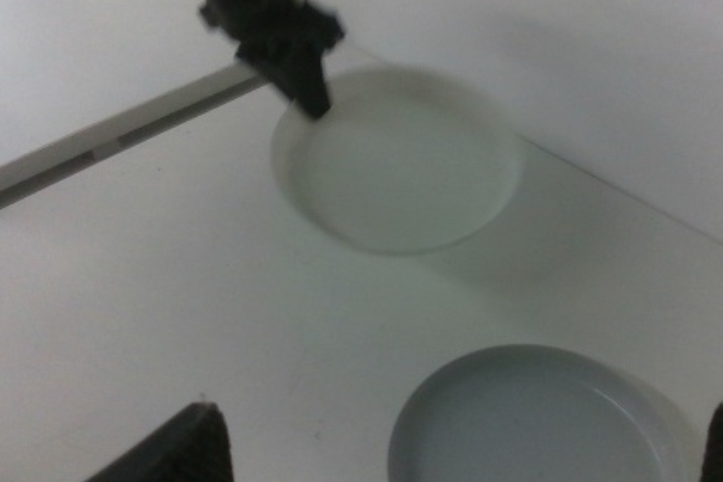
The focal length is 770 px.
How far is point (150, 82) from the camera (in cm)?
81.6
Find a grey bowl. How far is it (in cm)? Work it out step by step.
Location: (539, 452)
Edges: (389, 453), (693, 453)
Apparent size = 693 - 389 = 304 px
Physical size ~ 19.8 cm
Distance = focal length * physical size / apparent size = 770 * 19.8 / 304 = 50.2 cm
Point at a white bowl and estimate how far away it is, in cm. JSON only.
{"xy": [401, 181], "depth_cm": 57.8}
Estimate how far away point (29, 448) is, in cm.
51.5
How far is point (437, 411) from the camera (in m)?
0.53
